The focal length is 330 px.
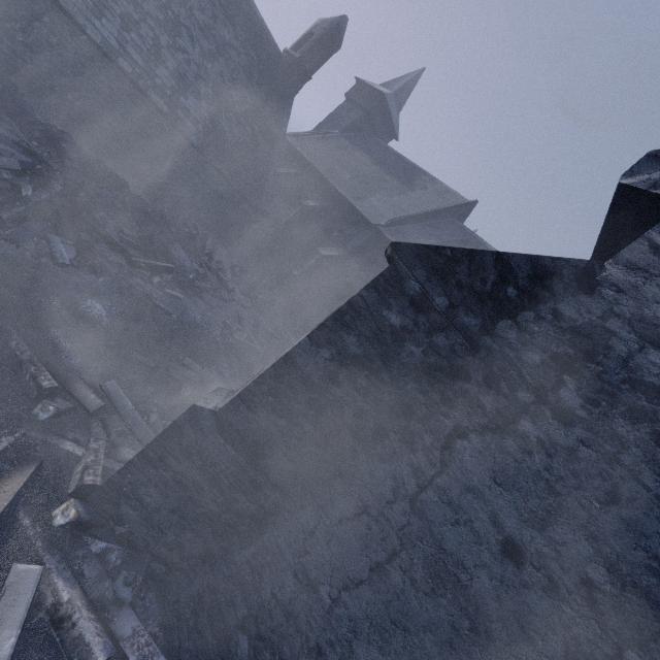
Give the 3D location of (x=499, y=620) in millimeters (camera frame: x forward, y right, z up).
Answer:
(2400, 1234, -2112)

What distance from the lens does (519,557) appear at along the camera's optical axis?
8.14 feet

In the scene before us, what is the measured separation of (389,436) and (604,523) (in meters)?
1.66

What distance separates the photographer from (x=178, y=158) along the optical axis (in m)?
13.6

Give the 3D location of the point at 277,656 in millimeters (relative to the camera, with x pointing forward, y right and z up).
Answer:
(2955, -466, -2923)

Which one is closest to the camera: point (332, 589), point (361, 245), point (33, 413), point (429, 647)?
point (429, 647)

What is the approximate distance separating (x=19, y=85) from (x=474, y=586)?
16251 mm

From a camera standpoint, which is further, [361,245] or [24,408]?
[361,245]

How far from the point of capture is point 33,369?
415 centimetres

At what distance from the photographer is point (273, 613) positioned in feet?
10.2

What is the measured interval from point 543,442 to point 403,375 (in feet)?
4.05

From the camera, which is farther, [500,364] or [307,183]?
[307,183]

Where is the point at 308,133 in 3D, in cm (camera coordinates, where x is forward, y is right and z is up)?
(2608, -167, 1552)

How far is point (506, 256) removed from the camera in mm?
2918

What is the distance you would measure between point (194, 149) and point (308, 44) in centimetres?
1043

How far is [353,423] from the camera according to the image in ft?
10.8

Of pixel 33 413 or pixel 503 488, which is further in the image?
pixel 33 413

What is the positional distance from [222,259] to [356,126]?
778 inches

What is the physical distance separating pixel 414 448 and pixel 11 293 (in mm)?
6161

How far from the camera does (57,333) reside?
535 cm

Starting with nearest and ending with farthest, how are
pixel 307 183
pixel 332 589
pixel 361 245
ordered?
1. pixel 332 589
2. pixel 361 245
3. pixel 307 183

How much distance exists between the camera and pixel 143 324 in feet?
22.4

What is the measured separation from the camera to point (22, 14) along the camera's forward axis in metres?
9.30
